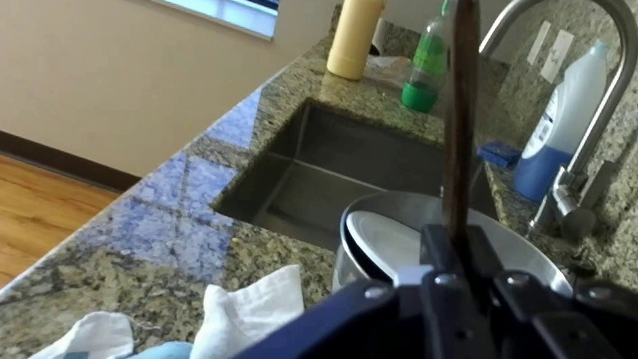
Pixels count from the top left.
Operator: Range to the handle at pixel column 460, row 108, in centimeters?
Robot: approximately 13.6 cm
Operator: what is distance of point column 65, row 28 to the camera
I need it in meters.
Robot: approximately 1.984 m
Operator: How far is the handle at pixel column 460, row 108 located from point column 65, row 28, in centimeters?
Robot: approximately 216.6 cm
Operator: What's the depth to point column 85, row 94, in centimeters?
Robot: approximately 208.7 cm
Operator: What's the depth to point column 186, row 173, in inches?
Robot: approximately 25.9 in
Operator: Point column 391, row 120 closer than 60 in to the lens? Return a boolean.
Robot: true
